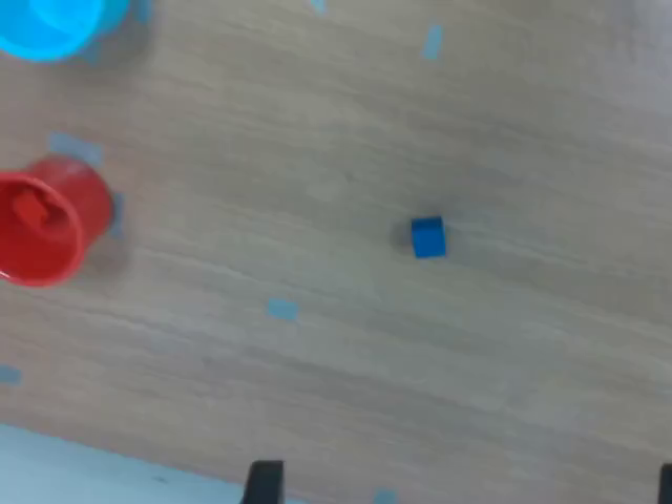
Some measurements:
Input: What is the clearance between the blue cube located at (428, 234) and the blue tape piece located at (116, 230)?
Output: Around 10in.
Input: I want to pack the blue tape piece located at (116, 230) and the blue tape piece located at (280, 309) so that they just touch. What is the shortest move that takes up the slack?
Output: Around 5in.
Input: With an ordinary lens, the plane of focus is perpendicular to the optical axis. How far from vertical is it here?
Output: Around 66 deg.
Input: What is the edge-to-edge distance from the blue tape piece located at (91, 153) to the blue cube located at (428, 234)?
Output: Around 10in.
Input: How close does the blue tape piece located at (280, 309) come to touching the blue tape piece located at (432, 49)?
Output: Around 9in.
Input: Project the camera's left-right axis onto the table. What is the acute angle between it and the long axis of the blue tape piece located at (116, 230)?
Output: Around 76 deg.
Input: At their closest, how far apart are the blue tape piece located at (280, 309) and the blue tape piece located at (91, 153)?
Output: Around 7in.
